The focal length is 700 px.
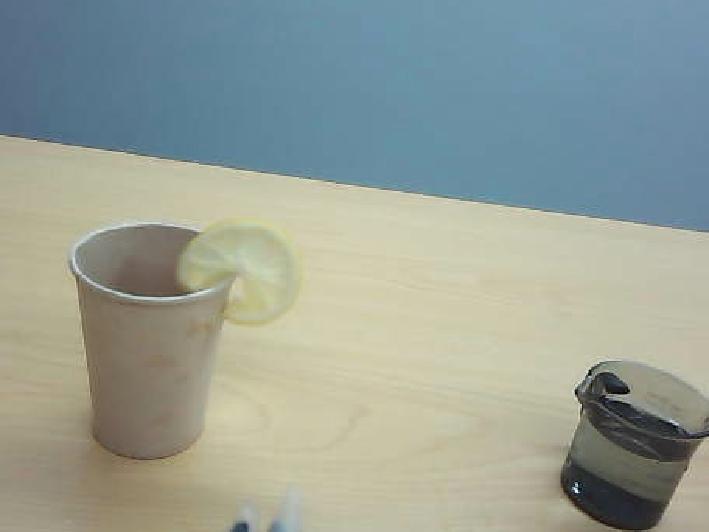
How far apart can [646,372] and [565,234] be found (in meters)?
0.35

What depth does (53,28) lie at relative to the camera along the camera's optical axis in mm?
648

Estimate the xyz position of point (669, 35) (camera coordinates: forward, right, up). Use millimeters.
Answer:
(686, 297, 218)

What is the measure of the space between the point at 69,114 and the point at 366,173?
29.9 cm

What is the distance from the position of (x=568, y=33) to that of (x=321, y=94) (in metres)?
0.24

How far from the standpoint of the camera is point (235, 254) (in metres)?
0.30

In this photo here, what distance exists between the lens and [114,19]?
647 mm

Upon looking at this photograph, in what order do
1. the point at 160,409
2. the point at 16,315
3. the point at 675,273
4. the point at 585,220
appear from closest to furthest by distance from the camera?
the point at 160,409
the point at 16,315
the point at 675,273
the point at 585,220

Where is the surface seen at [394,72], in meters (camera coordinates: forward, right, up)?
(0.684, 0.038, 0.187)

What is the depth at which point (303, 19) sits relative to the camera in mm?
657

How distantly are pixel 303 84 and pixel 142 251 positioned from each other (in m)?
0.39

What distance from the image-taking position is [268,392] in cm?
39.1

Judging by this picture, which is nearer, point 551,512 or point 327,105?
point 551,512

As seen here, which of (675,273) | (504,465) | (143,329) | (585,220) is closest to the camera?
(143,329)

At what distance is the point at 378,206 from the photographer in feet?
2.26

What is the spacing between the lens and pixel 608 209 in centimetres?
76.1

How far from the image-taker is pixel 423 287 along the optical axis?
0.54 meters

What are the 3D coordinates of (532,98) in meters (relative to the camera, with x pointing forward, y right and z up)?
(0.704, 0.174, 0.164)

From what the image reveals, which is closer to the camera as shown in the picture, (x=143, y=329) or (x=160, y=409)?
(x=143, y=329)

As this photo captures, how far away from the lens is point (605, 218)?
765 millimetres

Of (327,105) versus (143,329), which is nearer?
(143,329)

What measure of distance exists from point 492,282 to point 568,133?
23.4 centimetres

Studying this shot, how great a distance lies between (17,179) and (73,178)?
4.6 centimetres
